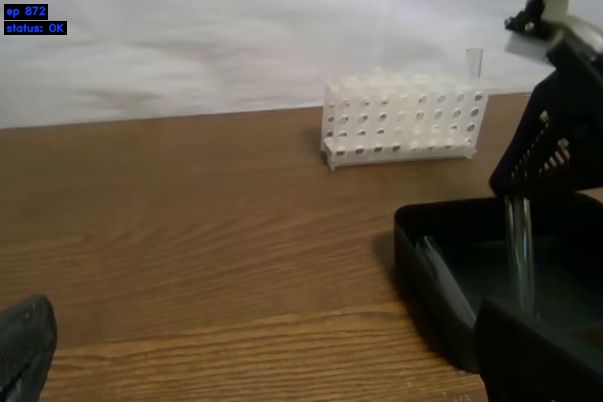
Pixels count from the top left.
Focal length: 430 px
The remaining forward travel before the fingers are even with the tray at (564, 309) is 0.17 m.
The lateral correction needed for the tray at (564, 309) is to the right.
